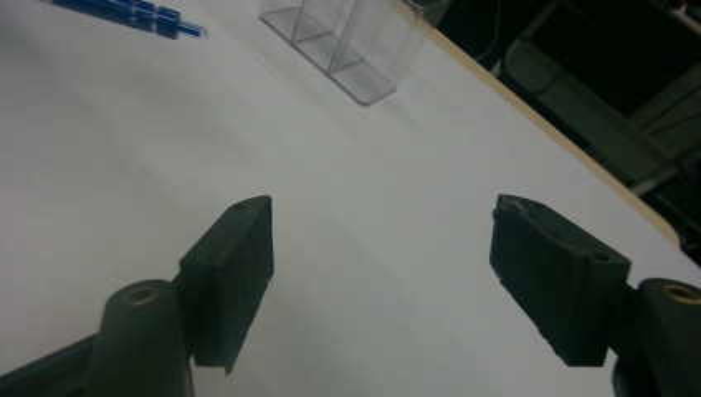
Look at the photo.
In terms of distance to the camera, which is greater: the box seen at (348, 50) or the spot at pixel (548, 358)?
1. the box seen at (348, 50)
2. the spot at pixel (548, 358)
1. the box seen at (348, 50)
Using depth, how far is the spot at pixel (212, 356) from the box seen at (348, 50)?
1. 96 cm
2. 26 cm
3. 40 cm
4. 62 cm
2. 26 cm
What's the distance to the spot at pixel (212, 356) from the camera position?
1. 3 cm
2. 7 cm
2. 7 cm
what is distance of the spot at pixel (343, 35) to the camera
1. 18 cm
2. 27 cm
2. 27 cm
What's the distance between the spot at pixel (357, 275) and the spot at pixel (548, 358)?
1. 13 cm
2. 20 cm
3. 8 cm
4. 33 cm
1. 13 cm
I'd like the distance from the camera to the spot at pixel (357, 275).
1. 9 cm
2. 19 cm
2. 19 cm
